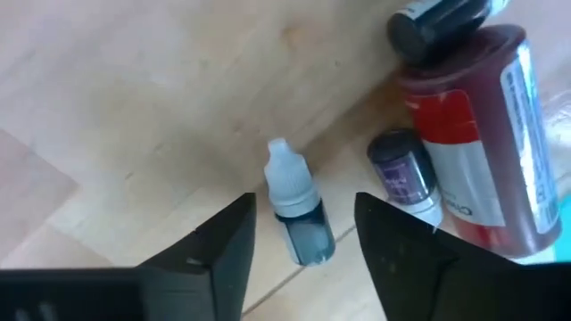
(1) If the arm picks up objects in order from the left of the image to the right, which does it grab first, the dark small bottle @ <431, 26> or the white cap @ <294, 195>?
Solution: the white cap
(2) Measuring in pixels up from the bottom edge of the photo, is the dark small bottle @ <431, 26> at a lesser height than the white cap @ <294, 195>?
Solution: no
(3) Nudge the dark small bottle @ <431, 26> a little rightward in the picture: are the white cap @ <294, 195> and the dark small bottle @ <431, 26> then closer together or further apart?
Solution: further apart
